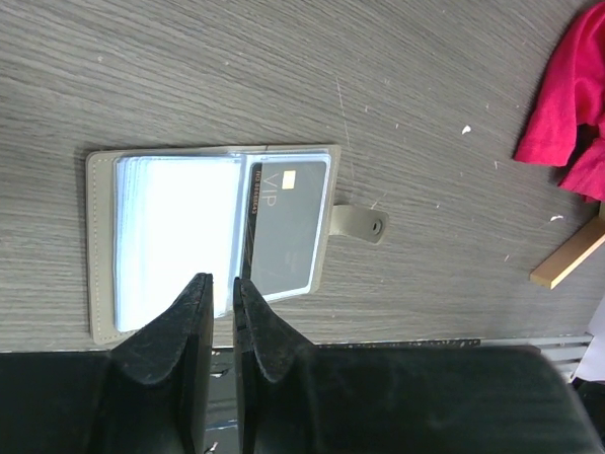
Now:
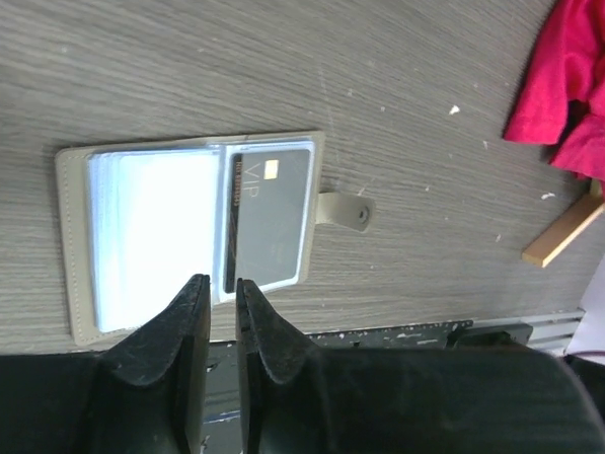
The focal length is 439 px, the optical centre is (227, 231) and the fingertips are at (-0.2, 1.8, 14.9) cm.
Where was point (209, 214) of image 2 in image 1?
[227, 220]
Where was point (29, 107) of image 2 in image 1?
[64, 111]
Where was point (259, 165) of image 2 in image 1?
[278, 175]
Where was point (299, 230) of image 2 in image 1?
[313, 240]
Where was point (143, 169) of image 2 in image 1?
[167, 174]
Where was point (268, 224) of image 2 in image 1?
[283, 233]
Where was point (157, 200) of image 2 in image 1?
[179, 204]
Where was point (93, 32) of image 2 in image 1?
[127, 43]
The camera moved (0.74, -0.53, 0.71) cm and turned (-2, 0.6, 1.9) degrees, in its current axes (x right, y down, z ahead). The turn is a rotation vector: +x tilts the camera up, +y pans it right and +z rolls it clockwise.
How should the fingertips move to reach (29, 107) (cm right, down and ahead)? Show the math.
Same point in image 1: (64, 111)
Lens distortion: small
Corrected for the turn = (64, 111) rotated by (2, -0.6, -1.9) degrees = (53, 99)
Parallax in x = 53 − 29 = 24 px
Pixels from centre = 53 − 227 = -174 px
Depth = (focal length × move right − pixels from centre × move ahead) / parallax = (439 × 0.74 − (-174) × 0.71) / 24 = (324.86 − (-123.54)) / 24 = 448.4 / 24 = 18.7 cm
Right of the camera = (x − centre x) × depth / focal length = (29 − 227) × 18.7 / 439 = -8.4 cm
Down from the camera = (y − centre y) × depth / focal length = (107 − 231) × 18.7 / 439 = -5.3 cm
Offset = (right, down, depth) − fingertips = (-8.4, -5.3, 18.7) − (-0.2, 1.8, 14.9) = (-8.2, -7.1, 3.8) cm
Between the fingers? no
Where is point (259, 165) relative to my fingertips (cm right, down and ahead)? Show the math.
Same point in image 1: (278, 175)
Lens distortion: small
Corrected for the turn = (278, 175) rotated by (2, -0.6, -1.9) degrees = (271, 158)
Parallax in x = 271 − 259 = 12 px
Pixels from centre = 271 − 227 = 44 px
Depth = (focal length × move right − pixels from centre × move ahead) / parallax = (439 × 0.74 − 44 × 0.71) / 12 = (324.86 − 31.24) / 12 = 293.62 / 12 = 24.5 cm
Right of the camera = (x − centre x) × depth / focal length = (259 − 227) × 24.5 / 439 = 1.8 cm
Down from the camera = (y − centre y) × depth / focal length = (165 − 231) × 24.5 / 439 = -3.7 cm
Offset = (right, down, depth) − fingertips = (1.8, -3.7, 24.5) − (-0.2, 1.8, 14.9) = (2.0, -5.5, 9.6) cm
Between the fingers? no
